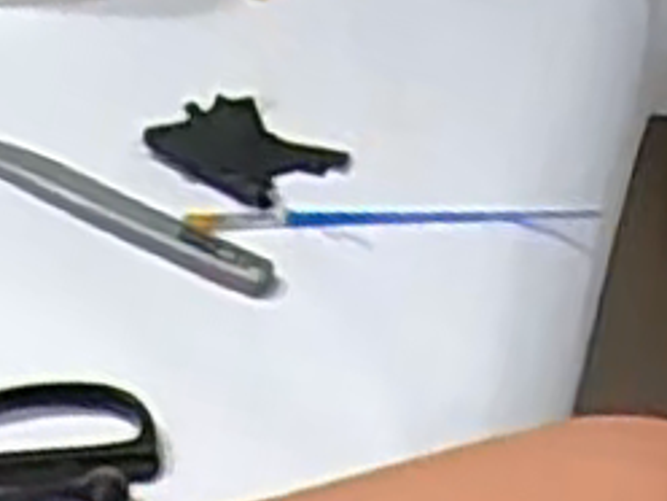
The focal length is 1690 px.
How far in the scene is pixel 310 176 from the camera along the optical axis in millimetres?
664

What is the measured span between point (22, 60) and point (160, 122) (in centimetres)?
7.2

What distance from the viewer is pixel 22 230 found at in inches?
25.81

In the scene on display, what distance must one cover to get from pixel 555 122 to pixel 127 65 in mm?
237

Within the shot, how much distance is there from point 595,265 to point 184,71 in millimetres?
199

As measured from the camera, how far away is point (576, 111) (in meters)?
0.858

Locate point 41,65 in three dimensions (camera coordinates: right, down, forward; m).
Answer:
(-0.124, -0.078, 0.713)

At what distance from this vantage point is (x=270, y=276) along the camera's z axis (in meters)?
0.634

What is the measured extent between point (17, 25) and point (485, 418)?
26.5 cm

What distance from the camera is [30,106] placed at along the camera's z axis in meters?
0.693

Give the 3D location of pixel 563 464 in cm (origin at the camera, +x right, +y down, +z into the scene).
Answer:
(5.5, 5.1, 40.9)

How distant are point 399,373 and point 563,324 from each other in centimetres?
7.1

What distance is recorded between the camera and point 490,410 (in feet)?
2.179

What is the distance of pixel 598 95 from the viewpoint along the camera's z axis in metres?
0.860

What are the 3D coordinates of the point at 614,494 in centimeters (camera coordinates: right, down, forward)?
(6.5, 5.7, 39.8)

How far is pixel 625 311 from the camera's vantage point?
5.178ft

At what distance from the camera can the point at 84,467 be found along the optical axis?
559 mm
